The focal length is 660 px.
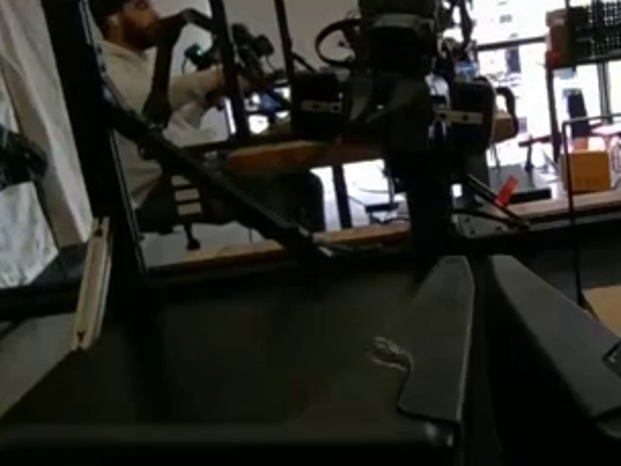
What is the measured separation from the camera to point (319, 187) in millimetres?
2087

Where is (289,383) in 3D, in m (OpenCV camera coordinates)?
(-0.015, 0.127, 0.590)

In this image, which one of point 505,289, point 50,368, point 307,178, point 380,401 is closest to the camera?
point 380,401

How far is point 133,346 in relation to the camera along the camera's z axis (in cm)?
75.0

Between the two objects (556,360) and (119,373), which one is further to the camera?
(119,373)

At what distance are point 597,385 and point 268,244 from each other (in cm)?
86.6

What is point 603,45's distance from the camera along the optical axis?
3.756 metres

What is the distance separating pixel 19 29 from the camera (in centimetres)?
374.2

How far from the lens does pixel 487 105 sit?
1.832ft

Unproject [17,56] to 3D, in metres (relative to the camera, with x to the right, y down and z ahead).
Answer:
(-1.508, -0.933, 3.712)

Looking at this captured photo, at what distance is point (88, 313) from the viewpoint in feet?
2.556

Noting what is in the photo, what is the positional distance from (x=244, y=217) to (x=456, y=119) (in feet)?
1.147

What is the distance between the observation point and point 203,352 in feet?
2.271

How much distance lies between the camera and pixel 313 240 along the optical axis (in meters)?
0.848

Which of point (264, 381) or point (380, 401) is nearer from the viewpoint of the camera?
point (380, 401)

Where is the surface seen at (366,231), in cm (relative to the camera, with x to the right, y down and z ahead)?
(7.9, -0.2, 90.4)

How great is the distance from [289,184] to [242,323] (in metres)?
1.352

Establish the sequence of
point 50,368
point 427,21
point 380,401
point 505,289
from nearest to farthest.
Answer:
point 380,401 < point 505,289 < point 427,21 < point 50,368

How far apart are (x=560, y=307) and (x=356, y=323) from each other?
607 mm

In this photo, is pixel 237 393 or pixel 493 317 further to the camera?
pixel 237 393

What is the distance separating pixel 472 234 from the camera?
2.628ft

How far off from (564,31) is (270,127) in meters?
2.509

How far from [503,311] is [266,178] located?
1.997 metres
